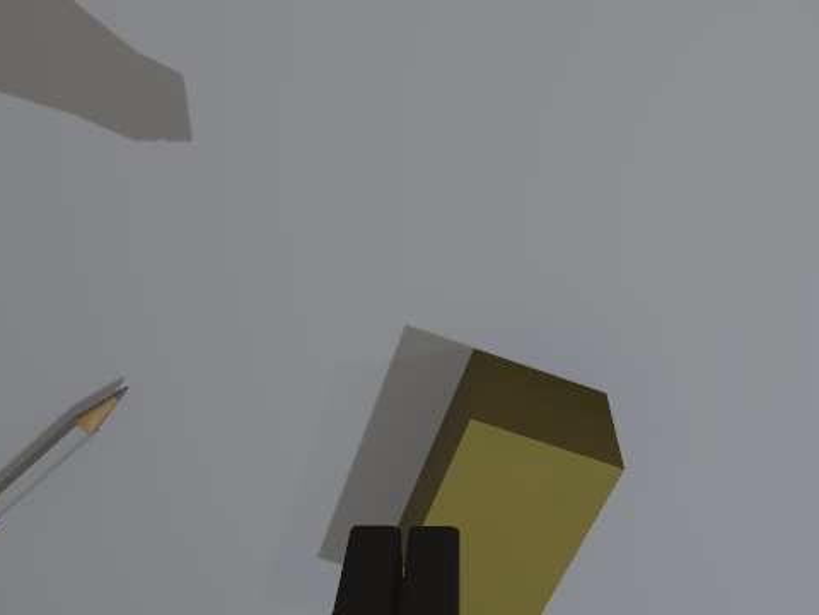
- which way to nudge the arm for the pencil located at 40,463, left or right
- left
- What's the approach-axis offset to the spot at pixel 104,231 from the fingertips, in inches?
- About 5.7 inches, forward only.
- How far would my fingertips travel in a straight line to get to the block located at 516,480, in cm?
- It's 12.0 centimetres.
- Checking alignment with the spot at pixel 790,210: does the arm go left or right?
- Right, no doubt.
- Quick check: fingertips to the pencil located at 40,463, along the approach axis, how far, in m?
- 0.137 metres.
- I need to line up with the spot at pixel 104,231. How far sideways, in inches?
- For the spot at pixel 104,231: 4.2 inches left.
